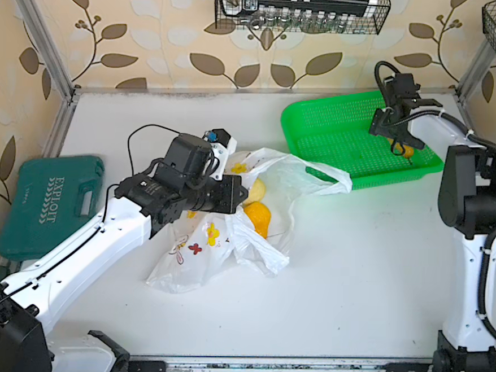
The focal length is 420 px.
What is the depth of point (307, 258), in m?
0.921
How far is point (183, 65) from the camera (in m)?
1.206
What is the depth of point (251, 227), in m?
0.743
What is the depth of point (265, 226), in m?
0.927
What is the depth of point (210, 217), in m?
0.794
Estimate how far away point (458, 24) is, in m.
1.098
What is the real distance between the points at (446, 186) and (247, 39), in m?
0.665
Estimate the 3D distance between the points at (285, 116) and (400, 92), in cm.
28.6
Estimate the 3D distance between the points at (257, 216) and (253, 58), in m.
0.478
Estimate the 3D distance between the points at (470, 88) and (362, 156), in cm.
43.6
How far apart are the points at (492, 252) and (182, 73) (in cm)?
89.0
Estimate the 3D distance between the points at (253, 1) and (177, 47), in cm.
34.8
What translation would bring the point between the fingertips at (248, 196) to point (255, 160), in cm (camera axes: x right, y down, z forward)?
1.5, -6.6, 6.4
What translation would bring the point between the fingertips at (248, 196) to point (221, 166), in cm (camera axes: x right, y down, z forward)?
-4.9, -6.4, -7.4
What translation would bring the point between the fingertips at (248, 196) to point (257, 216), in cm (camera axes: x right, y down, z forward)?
2.2, 6.2, 11.7
